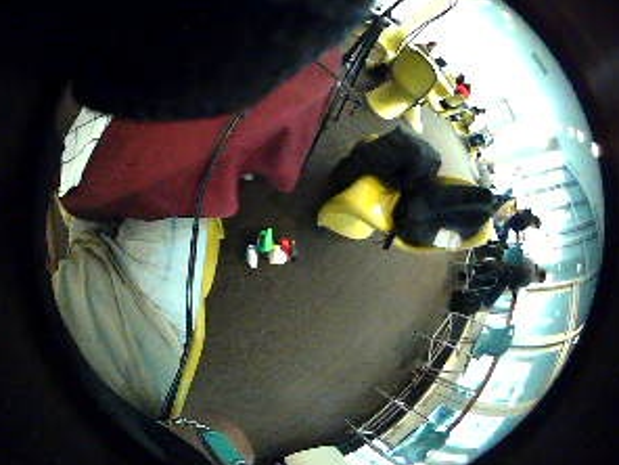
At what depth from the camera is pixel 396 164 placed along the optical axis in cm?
59.0

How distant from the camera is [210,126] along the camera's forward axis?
0.153 meters

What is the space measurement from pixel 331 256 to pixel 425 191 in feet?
2.312

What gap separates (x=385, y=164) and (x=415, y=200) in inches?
8.17

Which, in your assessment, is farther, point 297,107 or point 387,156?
point 387,156

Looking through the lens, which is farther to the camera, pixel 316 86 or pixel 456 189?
pixel 456 189

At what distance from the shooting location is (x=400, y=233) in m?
0.649

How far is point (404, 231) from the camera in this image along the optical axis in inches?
24.91

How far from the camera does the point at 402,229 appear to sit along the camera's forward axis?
0.638 meters

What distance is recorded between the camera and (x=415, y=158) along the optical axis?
529mm

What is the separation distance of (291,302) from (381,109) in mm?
2001

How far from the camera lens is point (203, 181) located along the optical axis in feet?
0.586

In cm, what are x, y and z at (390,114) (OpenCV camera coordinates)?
(88.6, -130.2, 132.4)

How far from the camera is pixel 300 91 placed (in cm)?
20.0

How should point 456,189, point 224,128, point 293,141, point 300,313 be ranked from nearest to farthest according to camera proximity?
point 224,128, point 293,141, point 456,189, point 300,313

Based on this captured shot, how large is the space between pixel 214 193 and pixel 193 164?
60mm

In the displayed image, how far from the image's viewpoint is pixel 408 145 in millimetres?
545

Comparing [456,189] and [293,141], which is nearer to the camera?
[293,141]

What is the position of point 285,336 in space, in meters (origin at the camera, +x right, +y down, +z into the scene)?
(-0.163, 0.685, 0.932)

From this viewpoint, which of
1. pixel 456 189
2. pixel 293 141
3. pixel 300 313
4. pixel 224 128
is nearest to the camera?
pixel 224 128

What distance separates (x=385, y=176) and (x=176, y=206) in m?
0.733

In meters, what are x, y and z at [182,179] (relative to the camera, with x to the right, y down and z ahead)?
(-0.167, -0.066, 0.165)

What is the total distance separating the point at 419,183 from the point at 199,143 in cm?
82.3
